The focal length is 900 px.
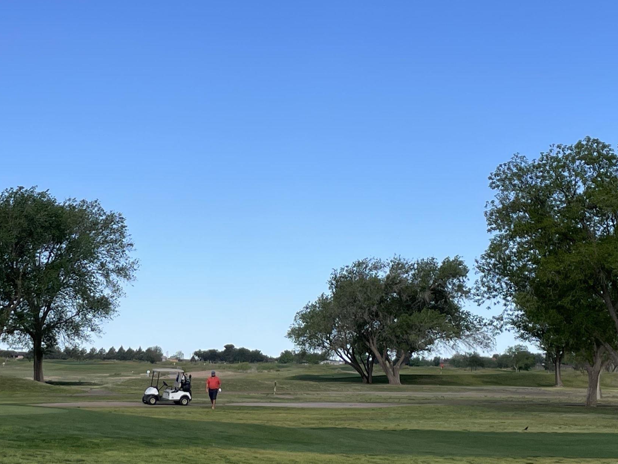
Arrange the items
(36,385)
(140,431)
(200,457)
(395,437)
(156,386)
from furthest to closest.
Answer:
(36,385) > (156,386) > (395,437) > (140,431) > (200,457)

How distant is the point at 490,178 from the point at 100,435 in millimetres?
38572

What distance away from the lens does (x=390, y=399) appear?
68.4 metres

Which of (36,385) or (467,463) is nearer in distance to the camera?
(467,463)

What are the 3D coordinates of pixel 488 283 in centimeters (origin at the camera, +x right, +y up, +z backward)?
(1226, -354, -6393)

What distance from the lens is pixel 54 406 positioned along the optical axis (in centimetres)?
3979

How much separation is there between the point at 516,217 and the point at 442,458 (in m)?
32.3

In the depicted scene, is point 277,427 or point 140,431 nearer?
point 140,431

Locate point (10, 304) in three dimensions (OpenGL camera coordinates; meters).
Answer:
(-25.75, -6.25, -75.81)

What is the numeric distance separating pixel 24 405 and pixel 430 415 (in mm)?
21447

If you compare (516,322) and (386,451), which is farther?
(516,322)

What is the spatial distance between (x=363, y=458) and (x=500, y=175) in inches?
1396

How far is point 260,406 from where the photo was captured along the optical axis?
5006 centimetres

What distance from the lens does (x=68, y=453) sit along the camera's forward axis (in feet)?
72.5

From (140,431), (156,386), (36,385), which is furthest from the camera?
(36,385)

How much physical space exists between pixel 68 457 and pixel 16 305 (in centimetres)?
5951

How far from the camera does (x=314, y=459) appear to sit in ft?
82.6

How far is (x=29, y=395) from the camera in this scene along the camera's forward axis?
5652 centimetres

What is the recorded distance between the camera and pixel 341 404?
58159 millimetres

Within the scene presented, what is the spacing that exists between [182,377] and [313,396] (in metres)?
23.1

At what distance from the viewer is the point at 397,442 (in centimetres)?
3193

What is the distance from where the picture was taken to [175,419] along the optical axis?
3358 cm

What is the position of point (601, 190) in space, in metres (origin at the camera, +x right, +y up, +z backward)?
(15.55, 2.23, -50.27)
